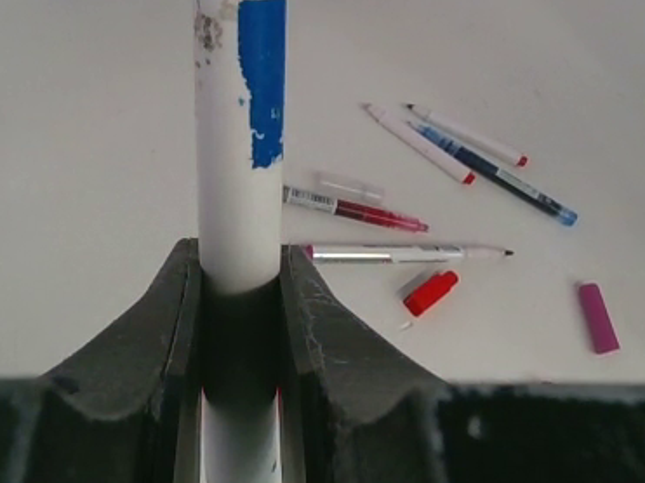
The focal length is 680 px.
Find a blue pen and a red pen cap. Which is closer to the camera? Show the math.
Blue pen: at (458, 150), depth ~ 44.3 cm
Red pen cap: at (423, 297), depth ~ 37.8 cm
Comparison: 37.8 < 44.3
Closer to the camera: red pen cap
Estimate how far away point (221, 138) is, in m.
0.11
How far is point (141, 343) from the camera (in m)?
0.09
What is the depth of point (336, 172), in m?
0.42
